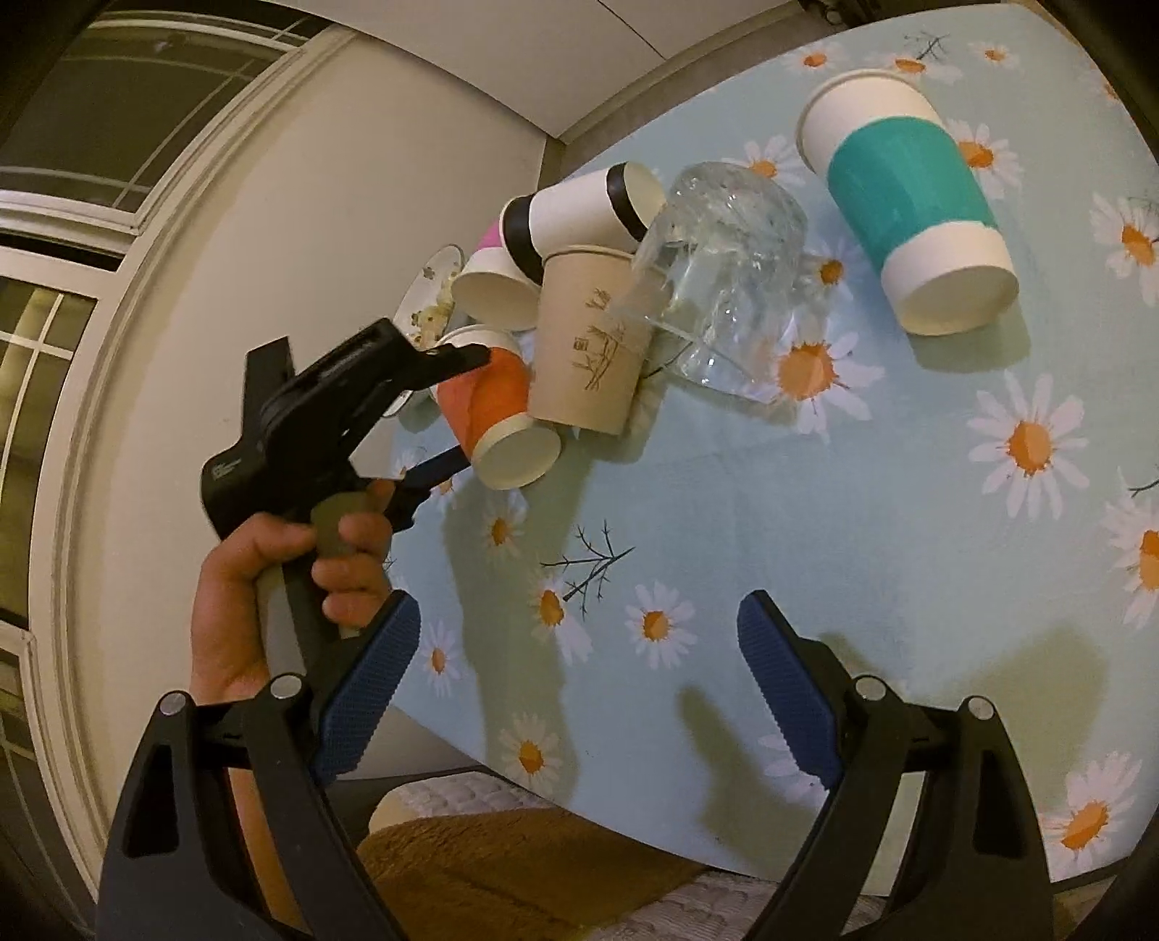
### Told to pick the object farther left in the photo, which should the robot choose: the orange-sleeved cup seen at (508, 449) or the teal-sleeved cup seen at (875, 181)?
the orange-sleeved cup

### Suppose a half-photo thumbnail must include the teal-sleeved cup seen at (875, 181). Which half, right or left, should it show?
right

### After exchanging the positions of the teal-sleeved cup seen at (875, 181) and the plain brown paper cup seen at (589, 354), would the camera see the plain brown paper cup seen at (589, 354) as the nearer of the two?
yes

